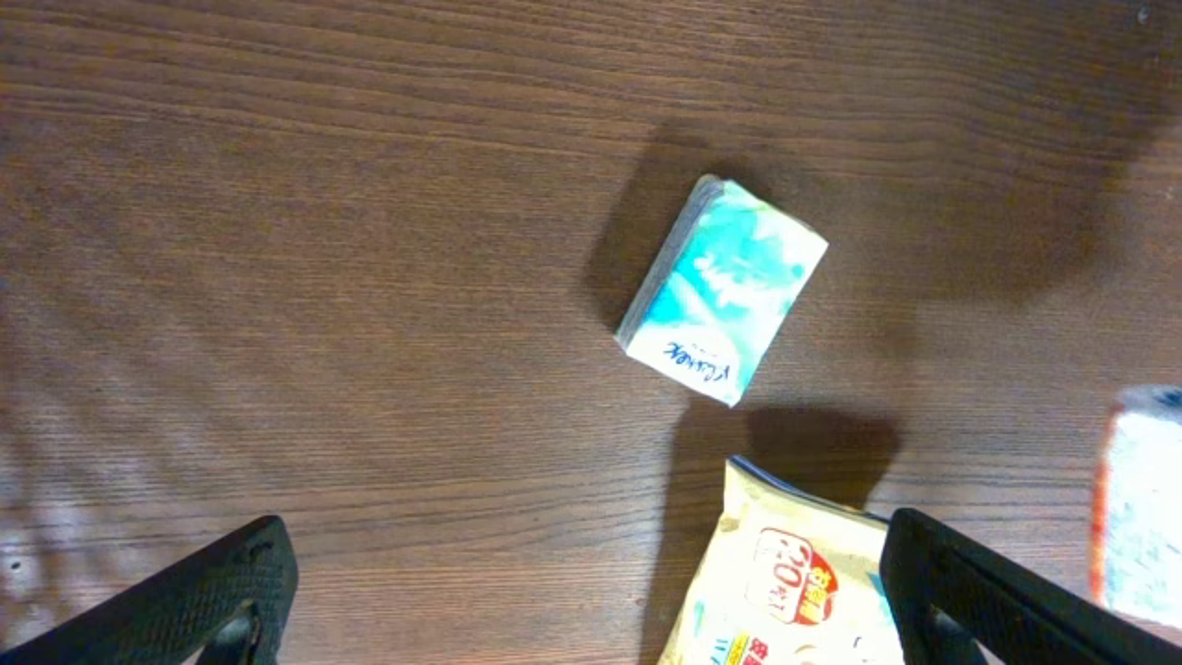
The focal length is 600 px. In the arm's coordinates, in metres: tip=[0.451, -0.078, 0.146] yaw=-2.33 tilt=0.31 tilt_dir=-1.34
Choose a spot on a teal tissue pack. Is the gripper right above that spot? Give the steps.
Teal tissue pack: pixel (741, 255)
Going straight down, the gripper lands at: (525, 342)
Error right in the image ~ 0.078 m
Error up in the image ~ 0.035 m
Image right, in the arm's axes = (cos(yaw), sin(yaw)) = (cos(-2.33), sin(-2.33)) = (-0.688, -0.725)
Image up, in the arm's axes = (-sin(yaw), cos(yaw)) = (0.725, -0.688)
Move = error right * image right + error up * image up = 0.078 * (-0.688, -0.725) + 0.035 * (0.725, -0.688) = (-0.028, -0.081) m
Goal = tip + move = (0.451, -0.078) + (-0.028, -0.081) = (0.423, -0.159) m
Length of the move = sqrt((-0.028)**2 + (-0.081)**2) = 0.086 m
Lined up (within 0.02 m)? 0.086 >= 0.02, so no
